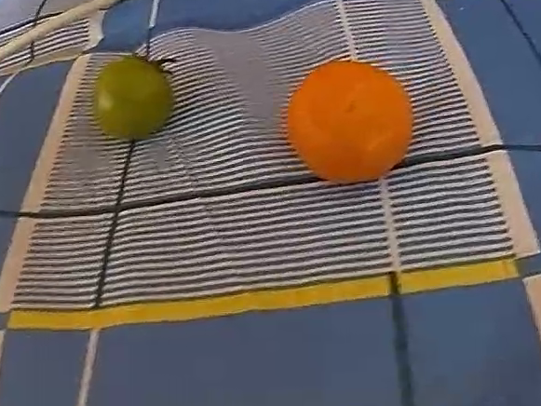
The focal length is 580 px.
[request] For a narrow frame that holds only half the photo, right or left, which half should go in so the green fruit at <135, 94> is excluded?
[reply] right
[request] Of the green fruit at <135, 94> or the orange at <346, 111>, which one would someone be wrong to call the one on the right in this photo?
[reply] the green fruit
